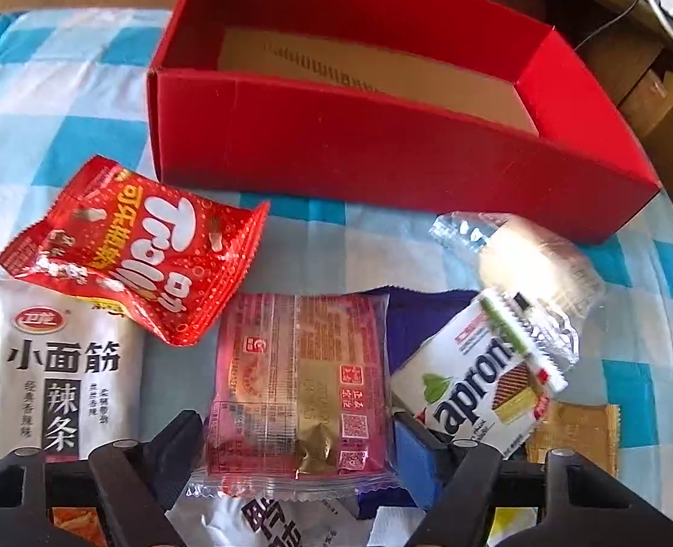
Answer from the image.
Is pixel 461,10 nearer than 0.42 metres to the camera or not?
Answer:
Yes.
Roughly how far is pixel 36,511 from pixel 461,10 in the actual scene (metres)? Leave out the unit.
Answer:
0.39
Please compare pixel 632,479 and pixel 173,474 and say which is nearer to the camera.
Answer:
pixel 173,474
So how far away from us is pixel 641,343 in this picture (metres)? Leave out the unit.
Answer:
0.26
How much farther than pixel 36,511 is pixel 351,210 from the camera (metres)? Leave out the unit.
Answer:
0.18
